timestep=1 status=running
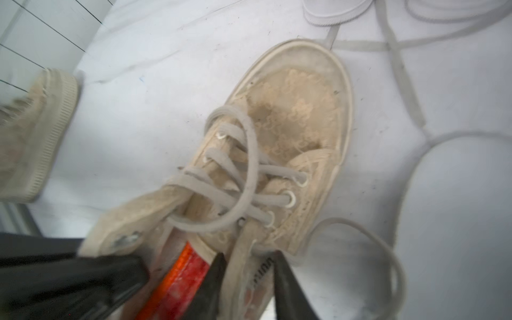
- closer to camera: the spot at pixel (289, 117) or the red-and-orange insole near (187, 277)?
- the red-and-orange insole near (187, 277)
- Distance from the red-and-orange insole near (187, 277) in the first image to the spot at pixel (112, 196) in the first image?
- 228 mm
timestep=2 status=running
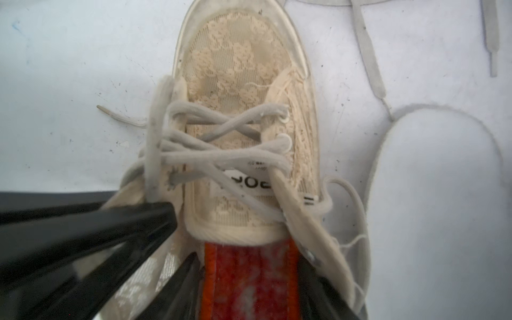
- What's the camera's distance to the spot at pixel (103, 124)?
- 167 mm
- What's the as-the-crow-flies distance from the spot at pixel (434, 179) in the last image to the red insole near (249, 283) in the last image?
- 128 mm
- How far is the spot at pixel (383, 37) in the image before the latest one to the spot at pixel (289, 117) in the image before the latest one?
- 145 mm
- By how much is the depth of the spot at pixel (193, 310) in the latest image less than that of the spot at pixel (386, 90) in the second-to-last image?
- 89 mm
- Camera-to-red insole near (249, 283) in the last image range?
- 94 mm
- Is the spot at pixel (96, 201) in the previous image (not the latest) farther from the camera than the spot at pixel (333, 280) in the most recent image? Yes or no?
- yes
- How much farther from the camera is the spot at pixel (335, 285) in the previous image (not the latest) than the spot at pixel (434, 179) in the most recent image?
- 30 mm
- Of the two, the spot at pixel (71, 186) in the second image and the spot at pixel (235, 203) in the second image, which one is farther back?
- the spot at pixel (71, 186) in the second image
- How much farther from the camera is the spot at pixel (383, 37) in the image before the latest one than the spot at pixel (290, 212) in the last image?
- 107 mm
